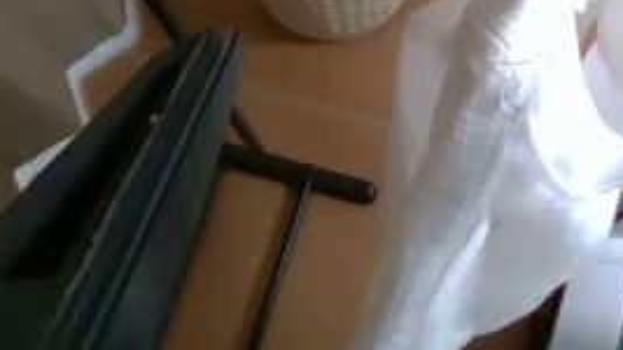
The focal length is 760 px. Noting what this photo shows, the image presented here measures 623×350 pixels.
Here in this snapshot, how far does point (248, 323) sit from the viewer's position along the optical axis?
4.419 feet

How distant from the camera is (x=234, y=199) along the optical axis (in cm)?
140.9

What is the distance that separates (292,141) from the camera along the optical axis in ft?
4.584

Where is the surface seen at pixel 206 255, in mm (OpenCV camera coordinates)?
(-173, 136, 1395)

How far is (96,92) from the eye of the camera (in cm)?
146.1

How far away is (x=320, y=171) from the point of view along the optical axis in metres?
1.362

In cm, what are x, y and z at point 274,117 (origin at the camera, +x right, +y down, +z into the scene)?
(-6.2, -10.6, 141.7)

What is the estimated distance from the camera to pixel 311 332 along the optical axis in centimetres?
131.7

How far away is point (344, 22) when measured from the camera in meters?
1.328

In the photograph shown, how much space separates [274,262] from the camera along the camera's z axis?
1365 mm

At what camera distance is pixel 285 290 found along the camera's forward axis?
1347mm
